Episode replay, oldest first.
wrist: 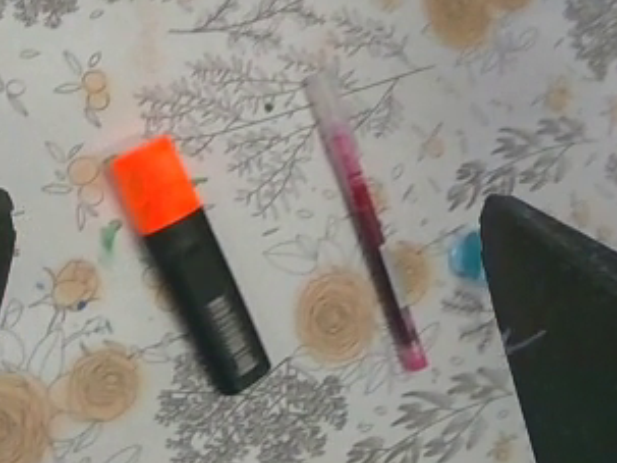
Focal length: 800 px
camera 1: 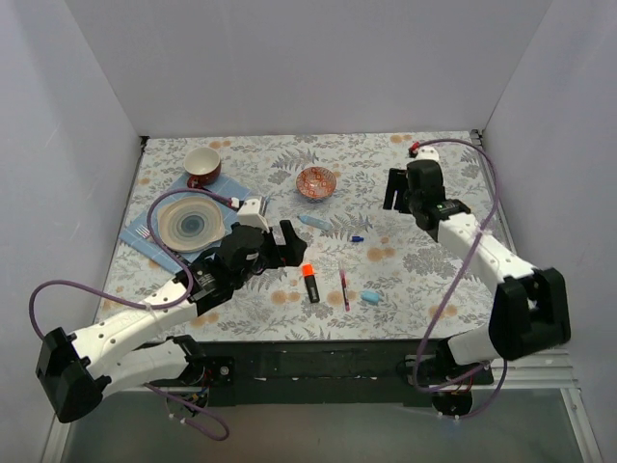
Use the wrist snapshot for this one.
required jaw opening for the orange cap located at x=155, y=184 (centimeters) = 2.9
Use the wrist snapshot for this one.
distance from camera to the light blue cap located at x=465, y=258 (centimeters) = 38.1
